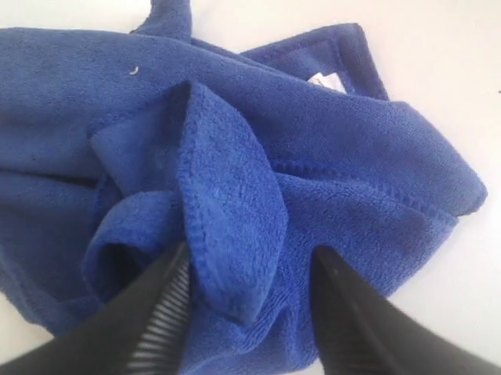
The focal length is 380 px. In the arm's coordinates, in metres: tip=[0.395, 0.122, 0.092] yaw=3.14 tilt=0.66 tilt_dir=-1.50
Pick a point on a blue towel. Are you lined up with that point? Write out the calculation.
Blue towel: pixel (150, 138)
Where the gripper would land if lowered vertically: (253, 279)
Gap right in the picture ≈ -0.050 m
Gap up in the picture ≈ 0.065 m
Picture right, in the arm's axes = (cos(yaw), sin(yaw)) = (cos(3.14), sin(3.14)) = (-1.000, 0.002)
Picture up, in the arm's axes = (-sin(yaw), cos(yaw)) = (-0.002, -1.000)
Move = gap right * picture right + gap up * picture up = -0.050 * (-1.000, 0.002) + 0.065 * (-0.002, -1.000) = (0.050, -0.065) m
Target = tip + move = (0.395, 0.122) + (0.050, -0.065) = (0.445, 0.057) m
Distance to move = sqrt(0.050^2 + (-0.065)^2) = 0.082 m
Lined up (within 0.02 m)? 0.082 >= 0.02, so no
